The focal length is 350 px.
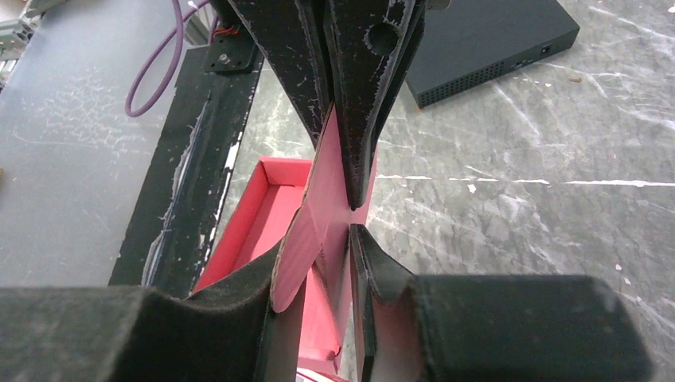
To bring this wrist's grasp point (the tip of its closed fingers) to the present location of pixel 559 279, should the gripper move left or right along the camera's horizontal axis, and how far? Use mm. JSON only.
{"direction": "right", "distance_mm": 28}

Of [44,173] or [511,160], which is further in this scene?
[44,173]

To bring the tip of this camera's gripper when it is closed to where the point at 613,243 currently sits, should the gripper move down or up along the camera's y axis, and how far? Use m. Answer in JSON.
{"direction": "down", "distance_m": 0.023}

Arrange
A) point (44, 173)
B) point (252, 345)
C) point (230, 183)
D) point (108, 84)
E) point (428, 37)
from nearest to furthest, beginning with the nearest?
point (252, 345) → point (428, 37) → point (230, 183) → point (44, 173) → point (108, 84)

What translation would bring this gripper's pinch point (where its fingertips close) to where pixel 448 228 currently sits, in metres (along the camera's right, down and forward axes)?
(0.098, 0.016, 0.156)

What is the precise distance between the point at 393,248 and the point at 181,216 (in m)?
0.24

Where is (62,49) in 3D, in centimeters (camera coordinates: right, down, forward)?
(-48.2, -23.9, 58.5)

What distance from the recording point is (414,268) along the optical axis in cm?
30.1

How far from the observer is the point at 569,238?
0.907 feet

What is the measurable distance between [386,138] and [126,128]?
13.99 inches

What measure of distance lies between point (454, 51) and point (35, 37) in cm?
74.5

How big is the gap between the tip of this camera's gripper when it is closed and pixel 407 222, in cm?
18.0

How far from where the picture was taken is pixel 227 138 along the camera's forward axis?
41.2 cm

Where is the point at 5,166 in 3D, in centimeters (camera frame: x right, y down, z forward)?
(-50.1, -3.4, 50.6)

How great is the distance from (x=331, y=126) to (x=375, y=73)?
2.3 cm

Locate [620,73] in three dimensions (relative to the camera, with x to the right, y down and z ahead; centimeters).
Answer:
(25.5, -10.7, 31.5)

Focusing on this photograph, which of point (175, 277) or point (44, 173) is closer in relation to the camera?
point (175, 277)

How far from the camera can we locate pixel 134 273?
371 mm

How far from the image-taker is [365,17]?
3.15 inches

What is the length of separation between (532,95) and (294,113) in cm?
24.8

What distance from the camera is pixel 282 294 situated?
9.2 centimetres

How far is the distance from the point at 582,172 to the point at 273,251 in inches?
11.50

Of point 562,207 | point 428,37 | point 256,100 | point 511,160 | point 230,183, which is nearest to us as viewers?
point 562,207

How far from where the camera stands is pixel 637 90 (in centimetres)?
30.4

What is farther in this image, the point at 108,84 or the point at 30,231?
the point at 108,84

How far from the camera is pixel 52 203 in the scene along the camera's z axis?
0.45 meters

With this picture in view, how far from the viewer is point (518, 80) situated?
0.34 metres
